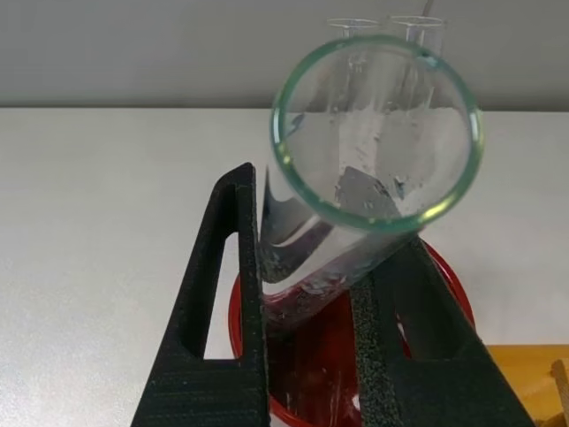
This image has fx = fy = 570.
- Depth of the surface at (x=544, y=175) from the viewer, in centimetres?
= 34.3
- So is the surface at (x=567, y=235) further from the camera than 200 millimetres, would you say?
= yep
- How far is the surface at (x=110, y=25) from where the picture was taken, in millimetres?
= 307
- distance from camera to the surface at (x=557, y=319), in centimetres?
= 29.5
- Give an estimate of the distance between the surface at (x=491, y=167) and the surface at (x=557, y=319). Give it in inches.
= 3.8
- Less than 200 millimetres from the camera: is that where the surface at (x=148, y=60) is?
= nope
